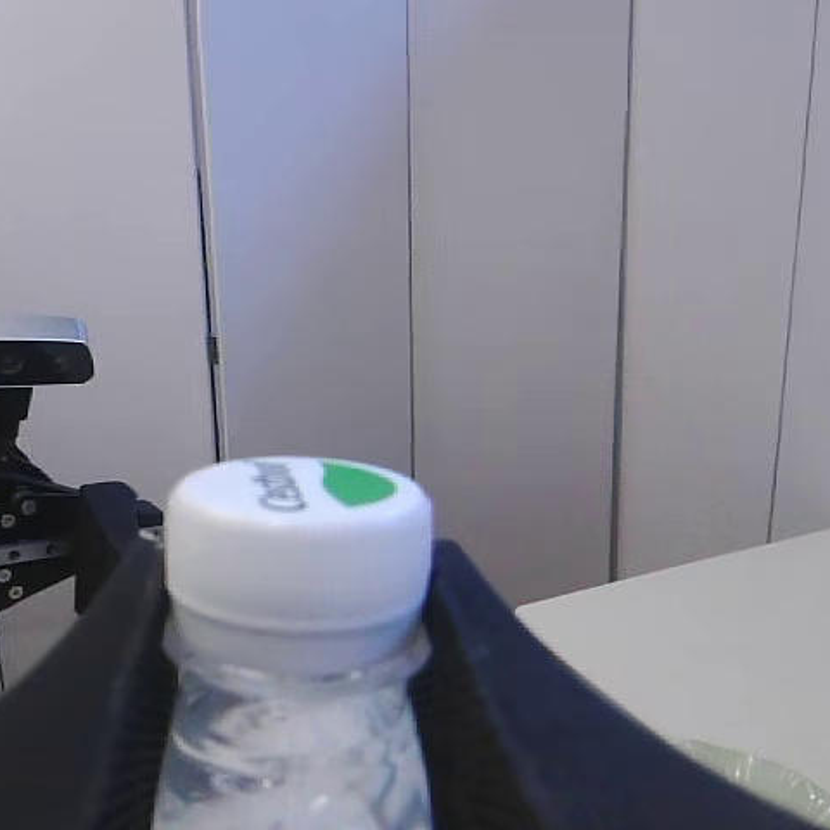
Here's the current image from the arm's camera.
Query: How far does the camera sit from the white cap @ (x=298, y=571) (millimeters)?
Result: 89 millimeters
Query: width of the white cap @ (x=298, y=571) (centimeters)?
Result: 3.0 centimeters
